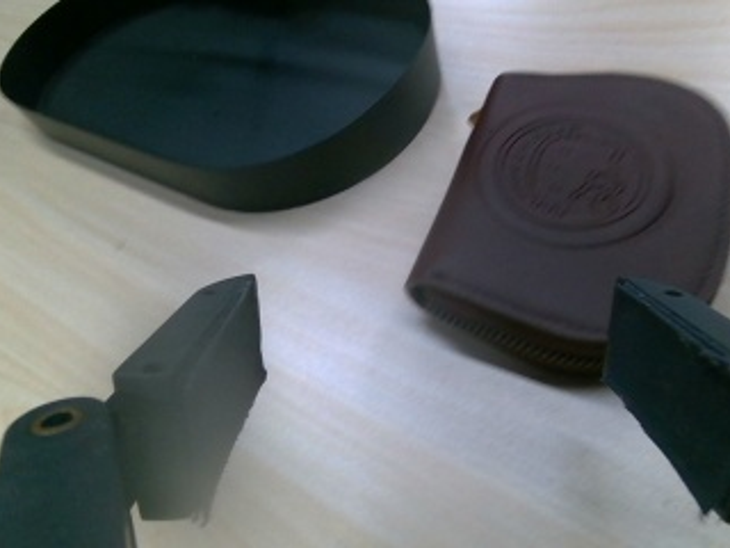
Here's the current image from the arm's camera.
Of the two, the spot at (x=158, y=284) and the brown zipped leather pouch at (x=578, y=215), the one nearest the camera is the brown zipped leather pouch at (x=578, y=215).
Between the spot at (x=165, y=142) and the spot at (x=441, y=377), the one lying at greater depth is the spot at (x=165, y=142).
The distance from the camera to the spot at (x=199, y=126) is 27 centimetres.
Seen from the camera, the spot at (x=309, y=266) lies at a depth of 20 centimetres.
